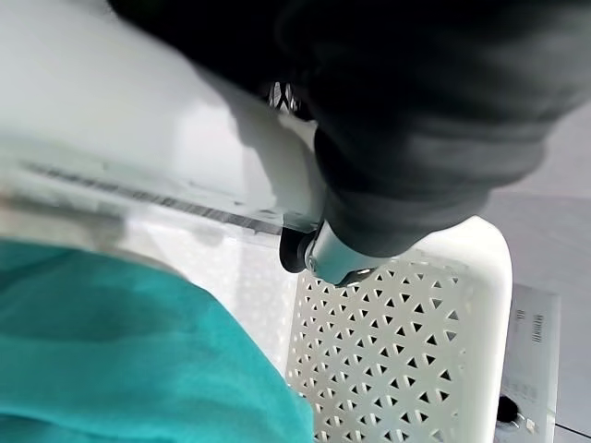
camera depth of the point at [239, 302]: 23 cm
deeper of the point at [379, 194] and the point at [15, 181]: the point at [15, 181]
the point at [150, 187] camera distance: 8 cm
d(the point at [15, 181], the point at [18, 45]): 11 cm
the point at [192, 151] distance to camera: 7 cm
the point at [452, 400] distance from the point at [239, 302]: 15 cm
